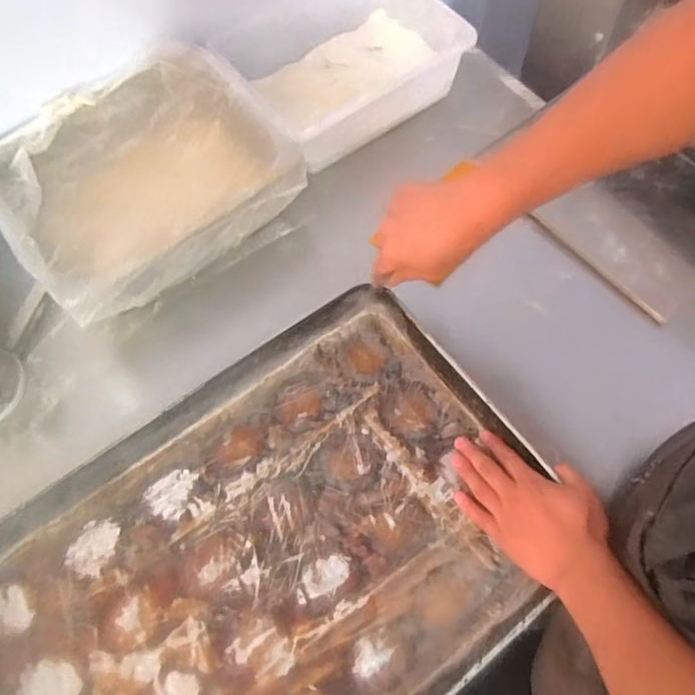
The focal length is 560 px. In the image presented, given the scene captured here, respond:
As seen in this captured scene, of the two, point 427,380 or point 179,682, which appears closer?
point 179,682

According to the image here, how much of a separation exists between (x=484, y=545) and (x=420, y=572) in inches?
2.99

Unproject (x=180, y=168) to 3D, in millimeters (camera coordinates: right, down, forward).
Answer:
(-203, -218, 725)

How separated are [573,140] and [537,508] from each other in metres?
0.34

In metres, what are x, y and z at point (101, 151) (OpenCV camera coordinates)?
(-0.312, -0.248, 0.762)

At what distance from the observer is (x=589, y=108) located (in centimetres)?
41.1

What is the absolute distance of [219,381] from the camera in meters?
0.66

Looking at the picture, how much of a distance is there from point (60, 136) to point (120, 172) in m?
0.11

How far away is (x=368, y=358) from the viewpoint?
68.6 cm

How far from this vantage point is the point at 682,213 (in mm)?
749

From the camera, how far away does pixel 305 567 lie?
0.59 metres

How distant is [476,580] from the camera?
1.892 feet

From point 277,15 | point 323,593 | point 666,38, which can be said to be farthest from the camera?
point 277,15

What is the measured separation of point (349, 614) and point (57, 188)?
62.0 centimetres

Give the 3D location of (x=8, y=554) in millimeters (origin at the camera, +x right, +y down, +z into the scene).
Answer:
(-362, 224, 617)

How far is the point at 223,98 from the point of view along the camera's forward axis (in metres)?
0.74

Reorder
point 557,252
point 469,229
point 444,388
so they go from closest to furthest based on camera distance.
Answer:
point 469,229, point 444,388, point 557,252

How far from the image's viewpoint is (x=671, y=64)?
36.9 cm

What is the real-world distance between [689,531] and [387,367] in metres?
0.38

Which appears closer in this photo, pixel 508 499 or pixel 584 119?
pixel 584 119

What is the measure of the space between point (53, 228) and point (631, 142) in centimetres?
63.5

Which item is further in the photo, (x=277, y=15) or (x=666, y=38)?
(x=277, y=15)

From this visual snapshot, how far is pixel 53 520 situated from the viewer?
632mm
